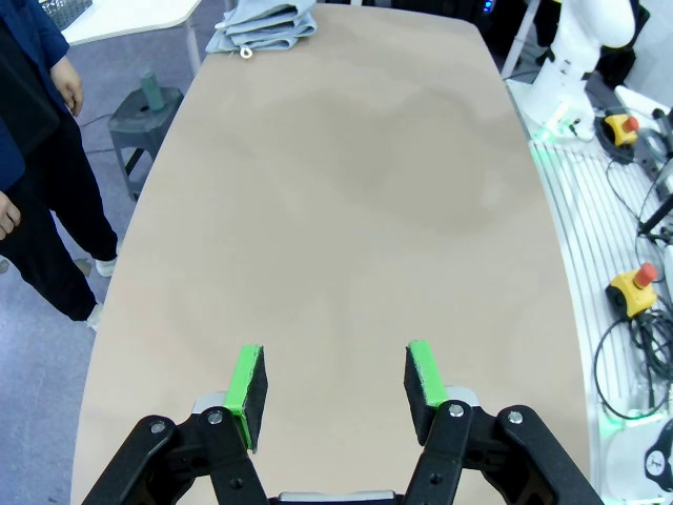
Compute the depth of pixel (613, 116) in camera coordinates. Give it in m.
0.788 m
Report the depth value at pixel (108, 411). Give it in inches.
13.7 in
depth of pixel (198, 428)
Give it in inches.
3.8 in
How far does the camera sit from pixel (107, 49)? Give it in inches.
87.2 in
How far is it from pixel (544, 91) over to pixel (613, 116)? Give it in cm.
26.3 cm
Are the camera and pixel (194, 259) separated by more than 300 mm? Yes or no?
yes
